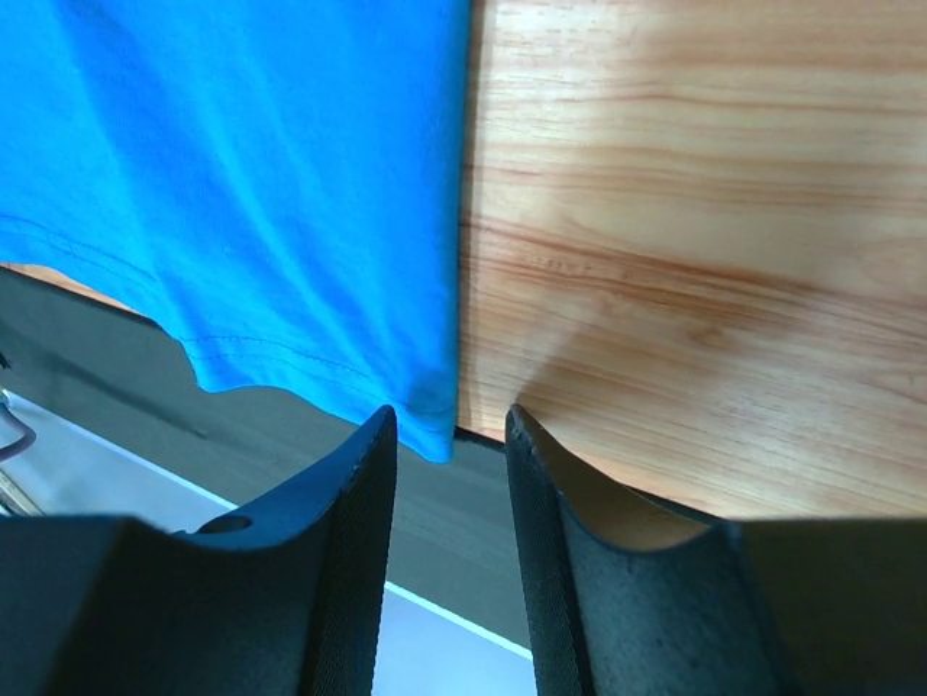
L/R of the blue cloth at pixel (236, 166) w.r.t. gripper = left
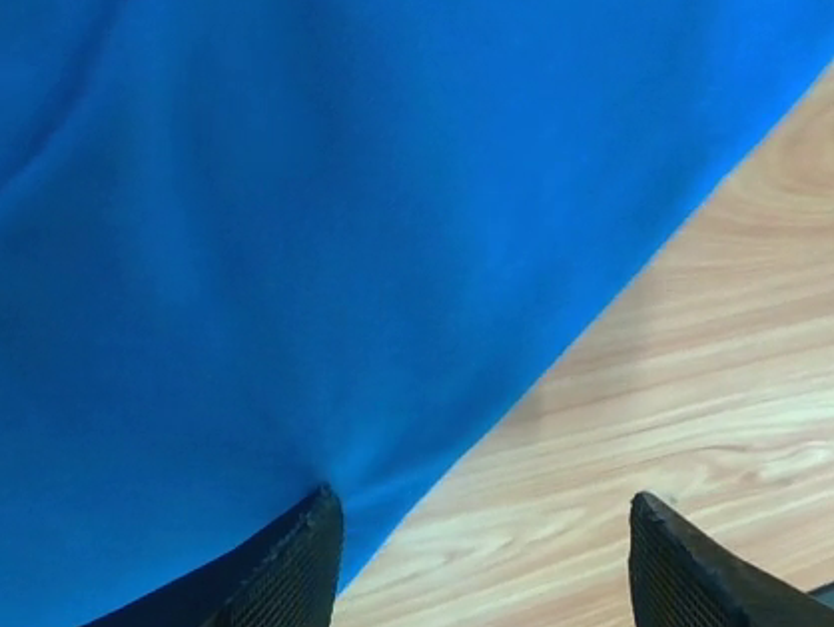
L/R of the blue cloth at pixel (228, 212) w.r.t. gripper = left
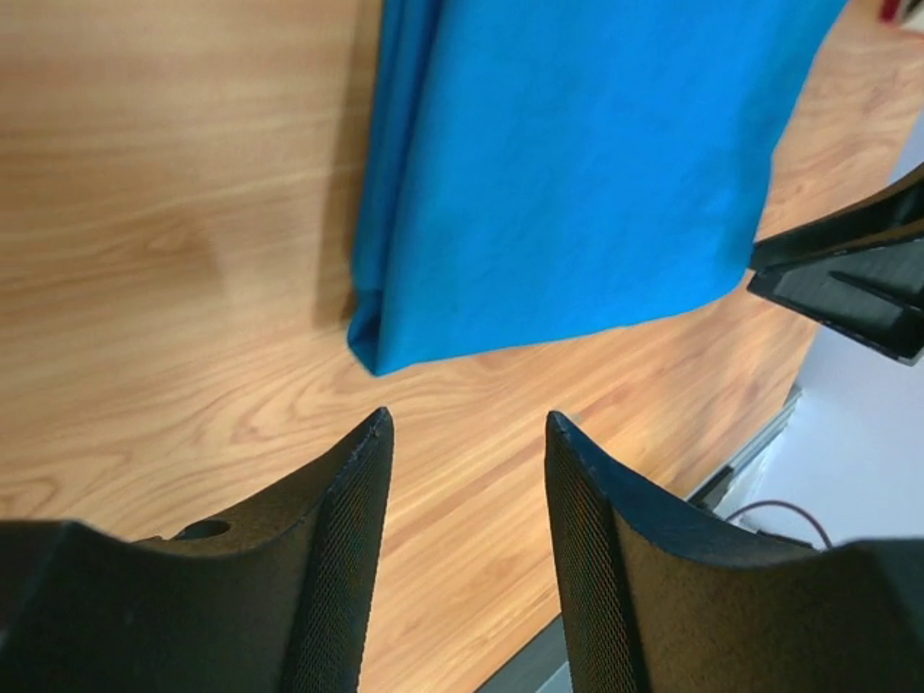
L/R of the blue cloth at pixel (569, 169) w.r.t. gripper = right
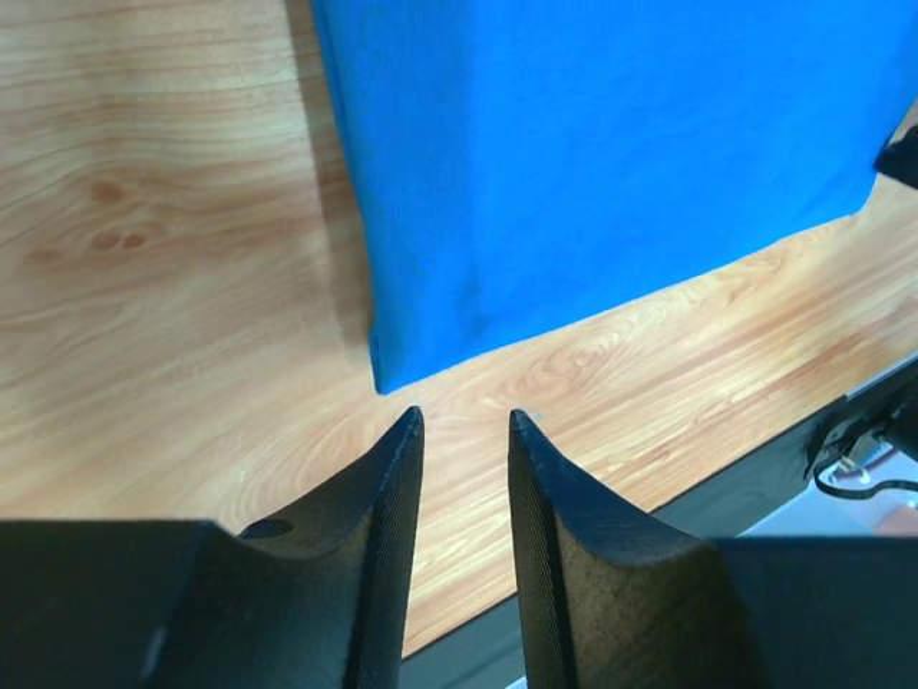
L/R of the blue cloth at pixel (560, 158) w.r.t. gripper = right
